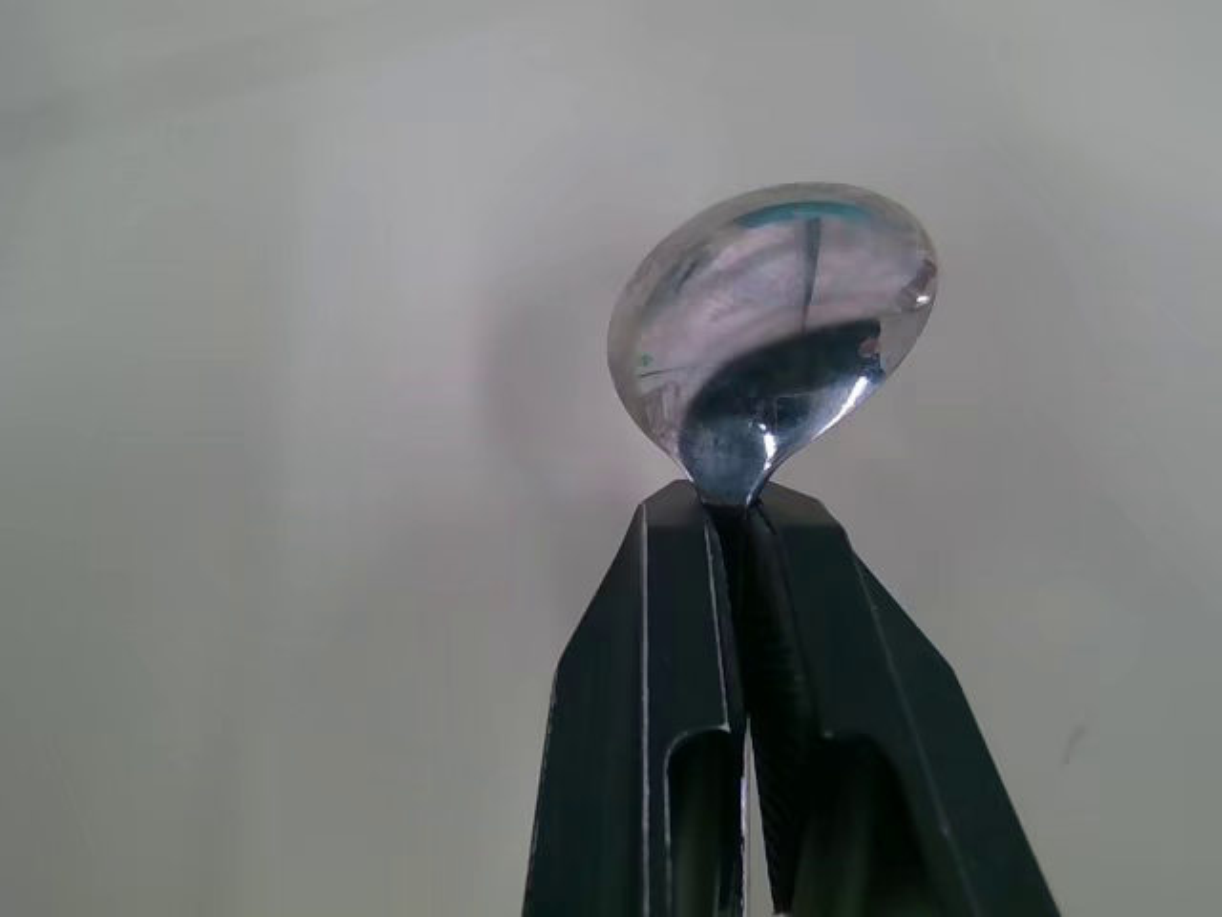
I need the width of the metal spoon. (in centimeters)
4.6cm
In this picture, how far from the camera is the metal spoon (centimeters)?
9.1cm
